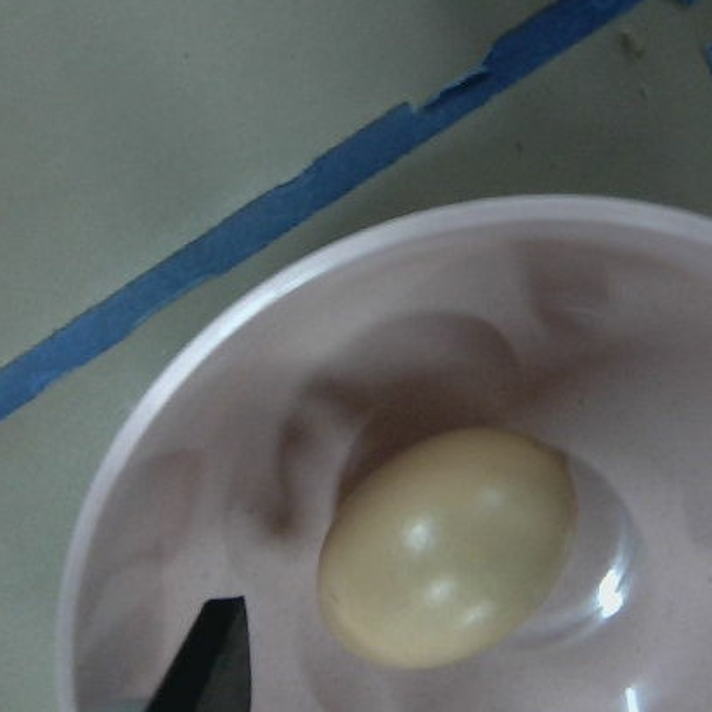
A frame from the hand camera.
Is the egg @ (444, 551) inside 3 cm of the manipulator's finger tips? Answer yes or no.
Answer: Yes
